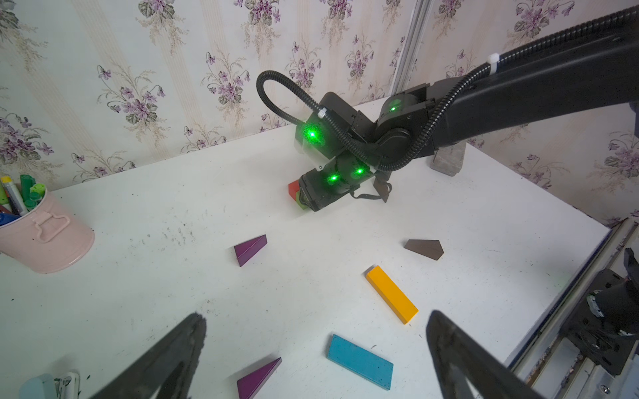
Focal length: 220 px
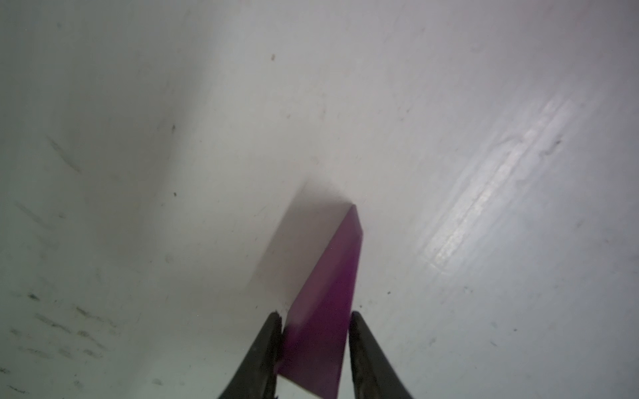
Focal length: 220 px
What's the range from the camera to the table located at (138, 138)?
0.092 m

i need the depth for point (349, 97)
0.082 m

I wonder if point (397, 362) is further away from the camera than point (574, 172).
yes

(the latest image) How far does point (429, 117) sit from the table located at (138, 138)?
0.115 m

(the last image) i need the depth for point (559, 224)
0.087 m

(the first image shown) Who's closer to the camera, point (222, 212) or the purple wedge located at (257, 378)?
the purple wedge located at (257, 378)

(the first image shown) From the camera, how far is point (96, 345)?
0.319 m

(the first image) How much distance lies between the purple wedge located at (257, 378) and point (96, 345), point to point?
0.241 m

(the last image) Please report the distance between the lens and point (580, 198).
0.084 m

